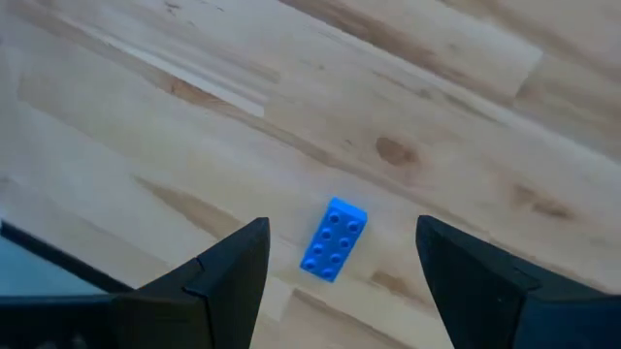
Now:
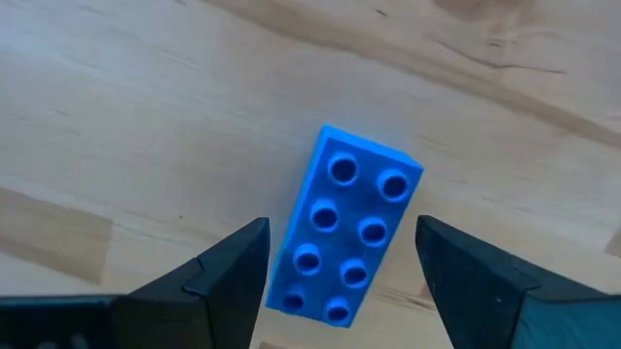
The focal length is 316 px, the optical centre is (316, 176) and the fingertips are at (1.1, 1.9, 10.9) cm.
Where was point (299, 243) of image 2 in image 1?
[315, 243]
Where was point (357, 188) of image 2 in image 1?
[339, 226]
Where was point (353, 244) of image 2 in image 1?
[336, 247]
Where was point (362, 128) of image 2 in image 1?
[348, 200]
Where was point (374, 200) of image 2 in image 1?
[345, 231]
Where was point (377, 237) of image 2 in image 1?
[346, 245]
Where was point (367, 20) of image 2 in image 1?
[355, 161]
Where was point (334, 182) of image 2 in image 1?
[330, 222]
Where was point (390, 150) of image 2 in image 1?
[357, 211]
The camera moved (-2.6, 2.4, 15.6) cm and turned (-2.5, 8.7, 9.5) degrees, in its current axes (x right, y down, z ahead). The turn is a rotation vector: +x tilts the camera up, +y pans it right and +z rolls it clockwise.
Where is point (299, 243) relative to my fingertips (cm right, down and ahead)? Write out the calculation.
Match in image 1: (315, 243)
Lens distortion: small
Corrected for the turn = (315, 243) rotated by (2.5, -8.7, -9.5) degrees = (277, 233)
Disparity in x = 277 - 299 = -22 px
Pixels from centre = 277 - 316 = -39 px
Depth = (focal length · move right - pixels from centre · move ahead) / disparity = (316 · (-2.6) - (-39) · 15.6) / (-22) = (-821.6 - (-608.4)) / (-22) = -213.2 / (-22) = 9.7 cm
Right of the camera = (x - centre x) · depth / focal length = (299 - 316) · 9.7 / 316 = -0.5 cm
Down from the camera = (y - centre y) · depth / focal length = (243 - 176) · 9.7 / 316 = 2.1 cm
Offset = (right, down, depth) - fingertips = (-0.5, 2.1, 9.7) - (1.1, 1.9, 10.9) = (-1.6, 0.2, -1.2) cm
If I closed now, would that point be between the fingertips? yes
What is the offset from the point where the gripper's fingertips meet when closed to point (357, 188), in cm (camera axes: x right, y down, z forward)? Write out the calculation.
Match in image 1: (339, 226)
Lens distortion: small
Corrected for the turn = (339, 226) rotated by (2.5, -8.7, -9.5) degrees = (298, 211)
Disparity in x = 298 - 357 = -59 px
Pixels from centre = 298 - 316 = -18 px
Depth = (focal length · move right - pixels from centre · move ahead) / disparity = (316 · (-2.6) - (-18) · 15.6) / (-59) = (-821.6 - (-280.8)) / (-59) = -540.8 / (-59) = 9.2 cm
Right of the camera = (x - centre x) · depth / focal length = (357 - 316) · 9.2 / 316 = 1.2 cm
Down from the camera = (y - centre y) · depth / focal length = (188 - 176) · 9.2 / 316 = 0.3 cm
Offset = (right, down, depth) - fingertips = (1.2, 0.3, 9.2) - (1.1, 1.9, 10.9) = (0.1, -1.6, -1.7) cm
If I closed now, would that point be between the fingertips? no
